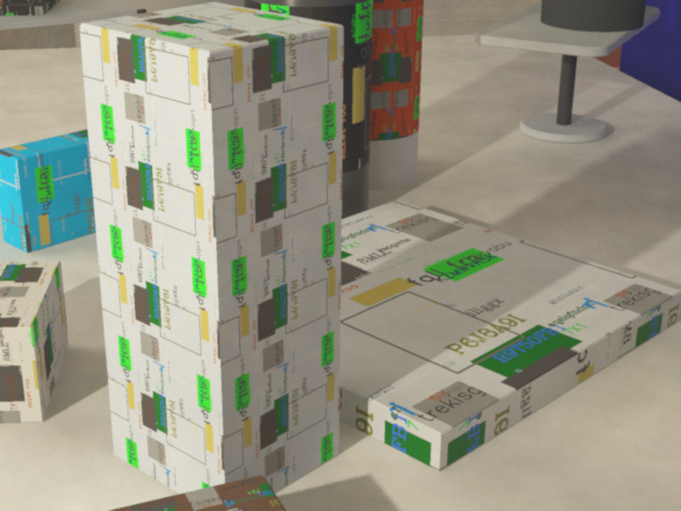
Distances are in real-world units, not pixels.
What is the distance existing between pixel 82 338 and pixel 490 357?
0.227m

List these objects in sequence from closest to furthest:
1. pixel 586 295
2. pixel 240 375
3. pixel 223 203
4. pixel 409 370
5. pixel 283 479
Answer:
1. pixel 223 203
2. pixel 240 375
3. pixel 283 479
4. pixel 409 370
5. pixel 586 295

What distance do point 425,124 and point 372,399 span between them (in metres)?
0.548

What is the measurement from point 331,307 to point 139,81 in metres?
0.128

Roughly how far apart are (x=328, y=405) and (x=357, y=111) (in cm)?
31.2

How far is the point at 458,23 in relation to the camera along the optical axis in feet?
5.595

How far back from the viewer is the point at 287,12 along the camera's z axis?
712mm

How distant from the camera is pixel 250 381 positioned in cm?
44.4

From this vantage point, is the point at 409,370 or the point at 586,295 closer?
the point at 409,370

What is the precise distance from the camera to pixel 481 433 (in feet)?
1.673

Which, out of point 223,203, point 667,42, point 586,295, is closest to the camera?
point 223,203

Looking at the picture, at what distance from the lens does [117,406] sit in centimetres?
48.9

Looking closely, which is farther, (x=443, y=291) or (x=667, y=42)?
(x=667, y=42)

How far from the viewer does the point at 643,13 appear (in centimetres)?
93.1

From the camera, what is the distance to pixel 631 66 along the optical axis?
1459 mm

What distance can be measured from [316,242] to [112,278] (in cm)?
8.8

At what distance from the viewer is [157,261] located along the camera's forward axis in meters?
0.437

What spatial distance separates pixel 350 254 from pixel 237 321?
0.253 metres

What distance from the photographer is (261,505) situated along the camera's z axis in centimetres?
41.1

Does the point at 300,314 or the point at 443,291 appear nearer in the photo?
the point at 300,314

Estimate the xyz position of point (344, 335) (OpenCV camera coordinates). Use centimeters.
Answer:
(0.2, 4.2, 57.4)

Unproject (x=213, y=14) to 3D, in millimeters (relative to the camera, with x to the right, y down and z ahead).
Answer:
(-52, -99, 448)

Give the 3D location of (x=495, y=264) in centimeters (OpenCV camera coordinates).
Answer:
(9.4, 0.5, 66.3)
